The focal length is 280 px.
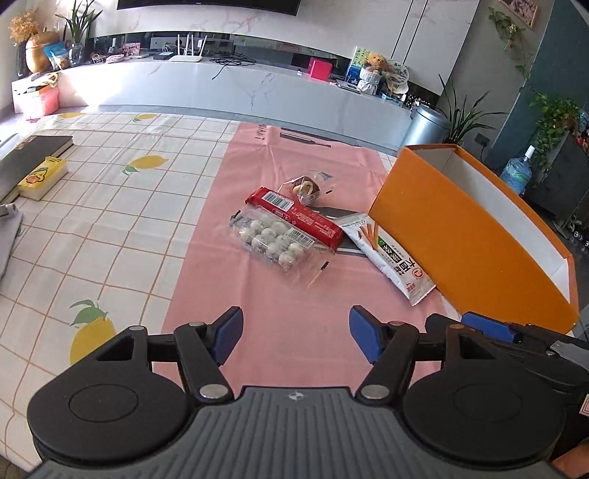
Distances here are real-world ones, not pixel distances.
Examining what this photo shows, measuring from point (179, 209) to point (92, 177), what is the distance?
15.7cm

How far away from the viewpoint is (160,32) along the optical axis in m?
1.270

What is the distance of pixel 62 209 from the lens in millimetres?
242

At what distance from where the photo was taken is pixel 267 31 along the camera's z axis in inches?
53.51

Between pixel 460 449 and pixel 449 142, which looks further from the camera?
pixel 449 142

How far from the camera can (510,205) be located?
35.9cm

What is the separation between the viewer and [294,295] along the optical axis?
0.253 m

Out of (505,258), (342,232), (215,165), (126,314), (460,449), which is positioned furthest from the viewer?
(215,165)

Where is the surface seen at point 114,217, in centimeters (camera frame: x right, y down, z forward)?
(-20.4, -3.4, 26.0)

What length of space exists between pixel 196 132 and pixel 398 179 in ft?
1.136

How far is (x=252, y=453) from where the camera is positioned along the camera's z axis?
43mm

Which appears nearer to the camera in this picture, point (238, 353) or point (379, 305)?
point (238, 353)

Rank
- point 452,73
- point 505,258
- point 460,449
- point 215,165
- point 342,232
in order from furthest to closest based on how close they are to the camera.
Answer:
1. point 452,73
2. point 215,165
3. point 342,232
4. point 505,258
5. point 460,449

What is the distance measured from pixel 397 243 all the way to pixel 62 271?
383 millimetres

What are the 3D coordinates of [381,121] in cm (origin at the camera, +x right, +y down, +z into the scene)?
(56.5, -82.2, 160.3)

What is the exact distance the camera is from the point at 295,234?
0.959 ft

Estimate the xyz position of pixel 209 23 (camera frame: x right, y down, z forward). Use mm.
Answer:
(-562, -1458, 1280)

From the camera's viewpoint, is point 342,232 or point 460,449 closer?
point 460,449

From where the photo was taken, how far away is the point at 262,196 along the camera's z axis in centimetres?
32.1

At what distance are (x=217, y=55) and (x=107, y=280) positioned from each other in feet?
5.955

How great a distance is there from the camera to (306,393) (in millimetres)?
61

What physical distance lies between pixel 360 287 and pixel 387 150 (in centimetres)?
168.8

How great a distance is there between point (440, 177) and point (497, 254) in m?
0.106
